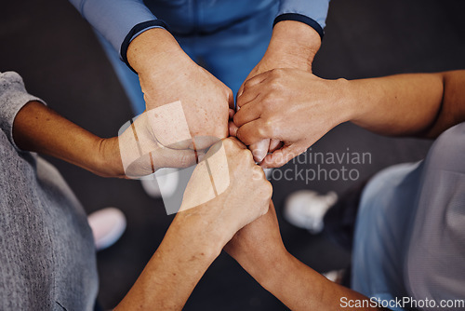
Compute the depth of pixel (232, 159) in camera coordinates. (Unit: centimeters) Looks like 49.3 cm.
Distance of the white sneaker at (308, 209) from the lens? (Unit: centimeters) The white sneaker at (308, 209) sits about 98.9 cm away.
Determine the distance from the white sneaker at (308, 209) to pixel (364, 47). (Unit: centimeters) They're about 61.5 cm apart.
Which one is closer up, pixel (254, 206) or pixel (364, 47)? Pixel (254, 206), I think.
